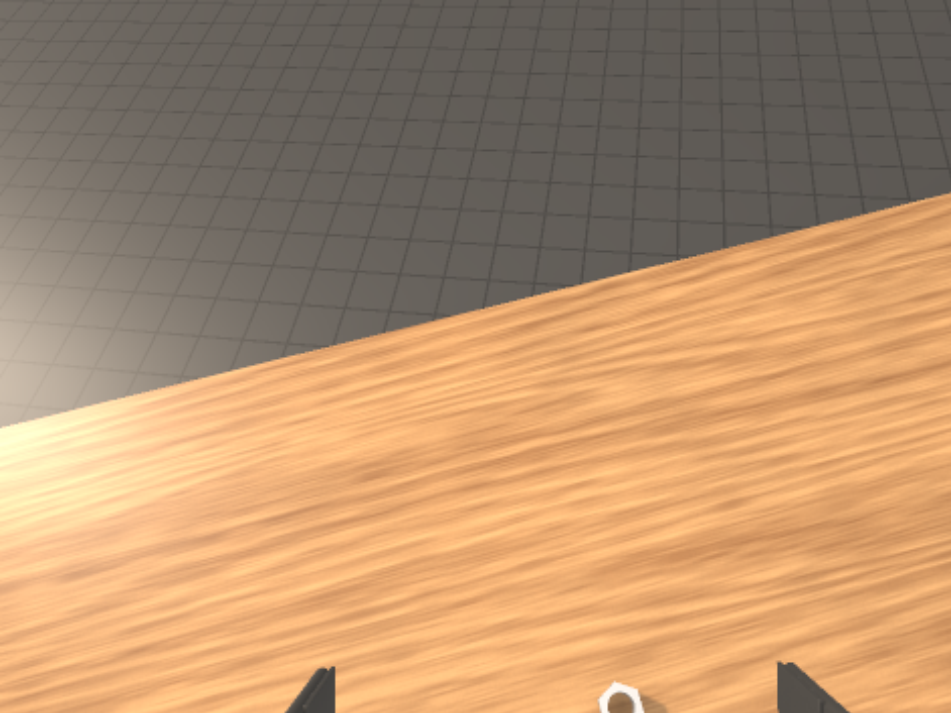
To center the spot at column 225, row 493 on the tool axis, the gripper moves 10 cm to the left and 4 cm up.
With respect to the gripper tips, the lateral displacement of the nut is 2 cm to the right.
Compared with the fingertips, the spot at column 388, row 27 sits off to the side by 7 cm to the left.
